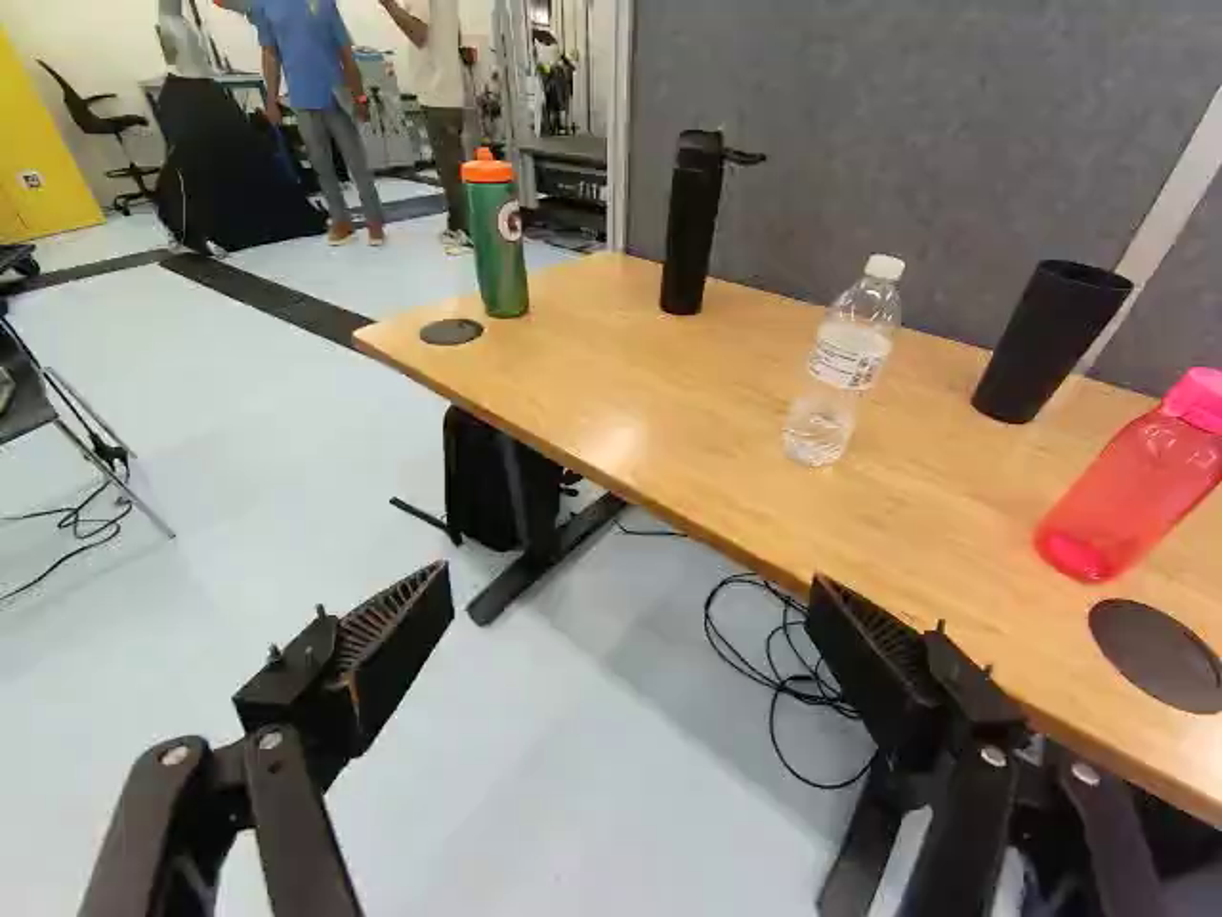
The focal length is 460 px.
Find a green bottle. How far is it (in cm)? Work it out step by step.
Pixel: (501, 272)
Opposite edges: (469, 236), (520, 228)
Size in pixels = sqrt((520 - 469)**2 + (236 - 228)**2) = 52 px
Physical size ~ 7.2 cm
Depth = focal length * physical size / size in pixels = 460 * 7.2 / 52 = 63.7 cm
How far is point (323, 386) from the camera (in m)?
1.835
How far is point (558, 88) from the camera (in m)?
5.899
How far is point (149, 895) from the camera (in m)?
0.072
